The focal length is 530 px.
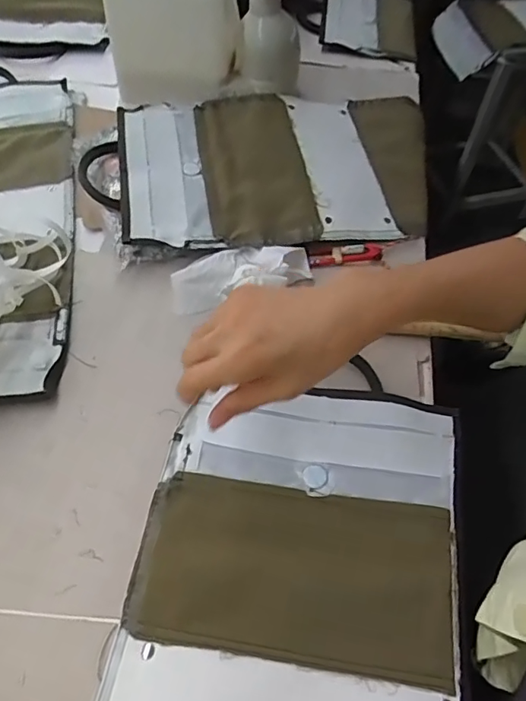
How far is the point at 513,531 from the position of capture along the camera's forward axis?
0.47 metres

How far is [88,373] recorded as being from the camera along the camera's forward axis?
0.50m

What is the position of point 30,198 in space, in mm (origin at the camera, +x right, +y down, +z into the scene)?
(-284, -187, 644)

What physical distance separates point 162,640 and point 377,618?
5.94 inches

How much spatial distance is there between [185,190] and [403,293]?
357mm

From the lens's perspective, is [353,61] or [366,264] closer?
[366,264]

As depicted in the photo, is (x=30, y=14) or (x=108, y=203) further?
(x=30, y=14)

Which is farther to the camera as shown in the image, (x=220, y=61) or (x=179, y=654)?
(x=220, y=61)

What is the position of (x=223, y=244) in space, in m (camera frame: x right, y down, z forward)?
(-0.043, -0.116, 0.574)

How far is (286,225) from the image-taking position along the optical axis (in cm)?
59.4

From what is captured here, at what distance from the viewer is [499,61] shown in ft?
4.49

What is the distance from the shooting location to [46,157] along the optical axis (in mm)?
687

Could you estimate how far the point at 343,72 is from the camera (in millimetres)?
895

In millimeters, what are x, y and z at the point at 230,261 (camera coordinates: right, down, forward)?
(-35, -95, 562)

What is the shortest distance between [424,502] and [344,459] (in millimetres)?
70

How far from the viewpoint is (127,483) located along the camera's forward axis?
43.8 cm

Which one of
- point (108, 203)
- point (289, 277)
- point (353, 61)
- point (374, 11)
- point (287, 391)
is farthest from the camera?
point (374, 11)

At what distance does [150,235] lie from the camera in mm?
561

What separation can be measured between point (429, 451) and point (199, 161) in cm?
43.2

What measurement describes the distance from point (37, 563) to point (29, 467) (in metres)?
0.08

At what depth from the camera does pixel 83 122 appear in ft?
2.37

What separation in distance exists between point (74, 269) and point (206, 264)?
0.491 feet

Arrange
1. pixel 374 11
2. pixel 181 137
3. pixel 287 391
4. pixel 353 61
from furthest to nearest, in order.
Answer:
1. pixel 374 11
2. pixel 353 61
3. pixel 181 137
4. pixel 287 391
